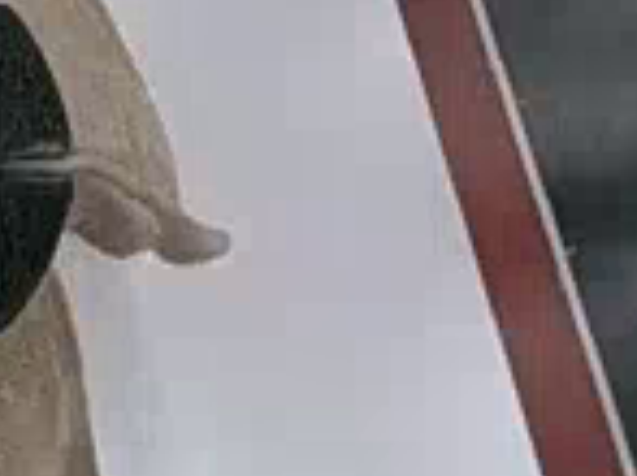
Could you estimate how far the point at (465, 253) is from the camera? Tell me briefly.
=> The estimated depth of the point at (465, 253) from the camera is 550 millimeters.
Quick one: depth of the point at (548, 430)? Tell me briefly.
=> The point at (548, 430) lies at roughly 2810 millimeters from the camera.
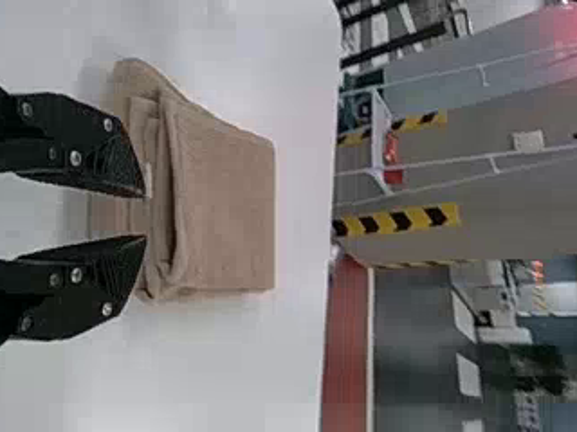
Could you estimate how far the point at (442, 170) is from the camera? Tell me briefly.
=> The estimated depth of the point at (442, 170) from the camera is 2193 millimeters.
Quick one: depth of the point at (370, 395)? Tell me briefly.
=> The point at (370, 395) lies at roughly 2980 millimeters from the camera.
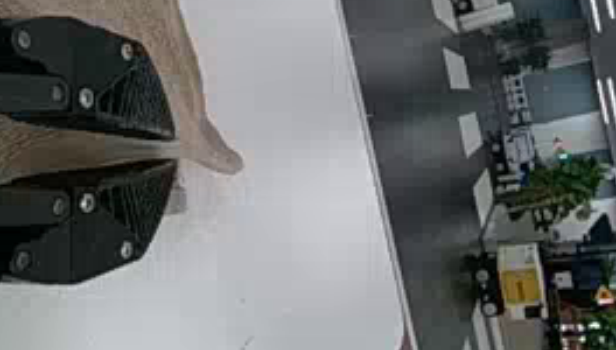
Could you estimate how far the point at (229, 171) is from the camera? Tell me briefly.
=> The estimated depth of the point at (229, 171) from the camera is 374 millimeters.
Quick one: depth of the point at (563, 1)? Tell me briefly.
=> The point at (563, 1) lies at roughly 11793 millimeters from the camera.
